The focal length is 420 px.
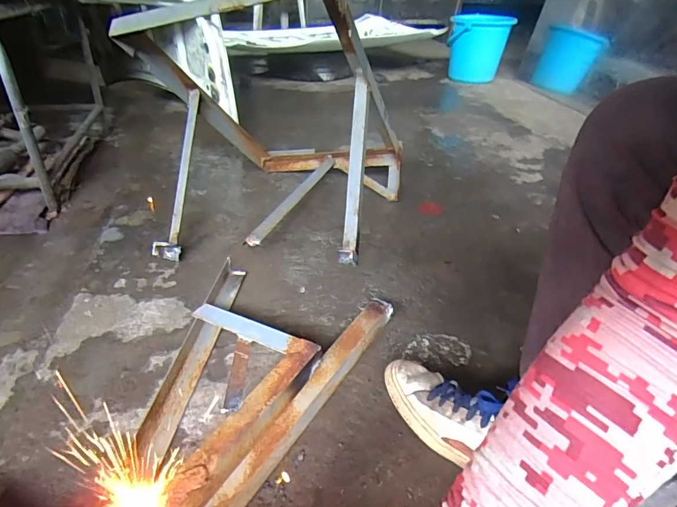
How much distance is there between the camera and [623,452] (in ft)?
0.761

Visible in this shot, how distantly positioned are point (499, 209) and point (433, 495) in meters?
0.867

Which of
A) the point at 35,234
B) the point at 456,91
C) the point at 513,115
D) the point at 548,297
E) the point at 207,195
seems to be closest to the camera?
the point at 548,297

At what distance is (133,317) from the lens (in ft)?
2.613

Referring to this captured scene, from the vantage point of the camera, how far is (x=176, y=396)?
64.0cm

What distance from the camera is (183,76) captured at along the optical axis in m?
0.939

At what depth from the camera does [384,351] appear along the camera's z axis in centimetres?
74.7

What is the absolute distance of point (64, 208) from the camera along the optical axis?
46.82 inches

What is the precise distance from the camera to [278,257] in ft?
3.265

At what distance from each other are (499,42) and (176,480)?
2403 millimetres

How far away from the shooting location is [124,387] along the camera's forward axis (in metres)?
0.659

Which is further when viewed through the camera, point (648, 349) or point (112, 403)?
point (112, 403)

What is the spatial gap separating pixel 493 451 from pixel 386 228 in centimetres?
87.0

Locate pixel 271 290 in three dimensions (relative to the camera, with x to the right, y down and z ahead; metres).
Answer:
(-0.146, 0.079, 0.890)

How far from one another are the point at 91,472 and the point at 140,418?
0.164 meters

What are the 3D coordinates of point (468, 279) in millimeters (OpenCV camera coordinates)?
(284, 56, 950)

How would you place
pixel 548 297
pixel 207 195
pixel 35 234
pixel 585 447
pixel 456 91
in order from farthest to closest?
1. pixel 456 91
2. pixel 207 195
3. pixel 35 234
4. pixel 548 297
5. pixel 585 447

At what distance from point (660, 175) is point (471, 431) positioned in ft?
1.121

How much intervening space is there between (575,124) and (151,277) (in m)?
1.800

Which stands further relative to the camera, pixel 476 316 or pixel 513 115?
pixel 513 115

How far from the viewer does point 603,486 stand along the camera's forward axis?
9.18 inches

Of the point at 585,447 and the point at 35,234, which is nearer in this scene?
the point at 585,447

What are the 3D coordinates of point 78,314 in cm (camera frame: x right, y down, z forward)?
(-52.0, 12.1, 79.4)
